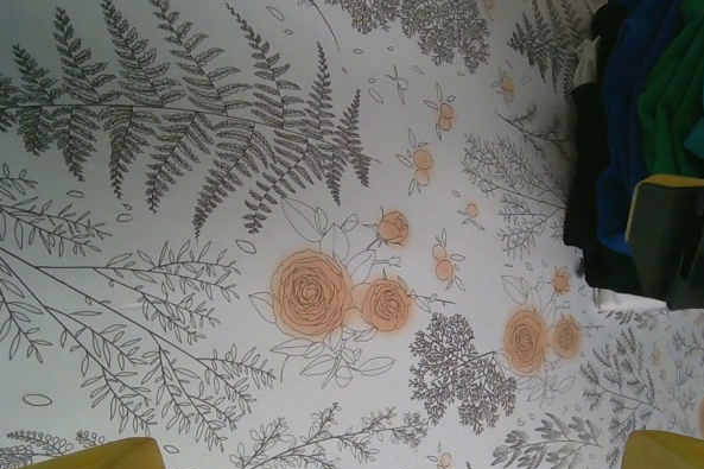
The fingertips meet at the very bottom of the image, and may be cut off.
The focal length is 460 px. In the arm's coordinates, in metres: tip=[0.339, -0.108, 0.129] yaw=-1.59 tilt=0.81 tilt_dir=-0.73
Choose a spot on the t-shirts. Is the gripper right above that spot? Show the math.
T-shirts: at (647, 95)
Where the gripper would land: (232, 402)
Offset right in the picture ≈ 0.228 m
Offset up in the picture ≈ 0.172 m
Picture right, in the arm's axes = (cos(yaw), sin(yaw)) = (cos(-1.59), sin(-1.59)) = (-0.019, -1.000)
Picture up, in the arm's axes = (-sin(yaw), cos(yaw)) = (1.000, -0.019)
Move = offset right × picture right + offset up × picture up = 0.228 × (-0.019, -1.000) + 0.172 × (1.000, -0.019) = (0.168, -0.231) m
New position = tip + move = (0.339, -0.108) + (0.168, -0.231) = (0.507, -0.339) m
Distance to move = √(0.168² + (-0.231)²) = 0.286 m
Lined up (within 0.02 m)? 0.286 ≥ 0.02, so no
